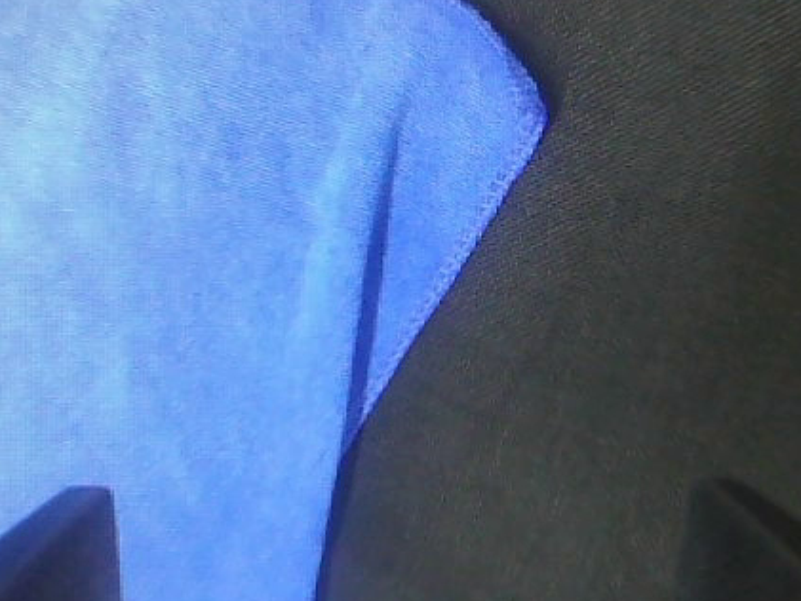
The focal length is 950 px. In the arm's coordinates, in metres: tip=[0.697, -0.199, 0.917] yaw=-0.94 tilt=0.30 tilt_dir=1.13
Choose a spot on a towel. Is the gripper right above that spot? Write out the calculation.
Towel: at (151, 158)
Going straight down, the gripper lands at: (460, 360)
Gap right in the image ≈ -0.091 m
Gap up in the image ≈ 0.057 m
Image right, in the arm's axes = (cos(yaw), sin(yaw)) = (cos(-0.94), sin(-0.94)) = (0.590, -0.808)
Image up, in the arm's axes = (-sin(yaw), cos(yaw)) = (0.808, 0.590)
Move = gap right × image right + gap up × image up = -0.091 × (0.590, -0.808) + 0.057 × (0.808, 0.590) = (-0.008, 0.107) m
Goal = tip + move = (0.697, -0.199) + (-0.008, 0.107) = (0.689, -0.092) m
Length of the move = √((-0.008)² + 0.107²) = 0.107 m
Lined up (within 0.02 m)? 0.107 ≥ 0.02, so no
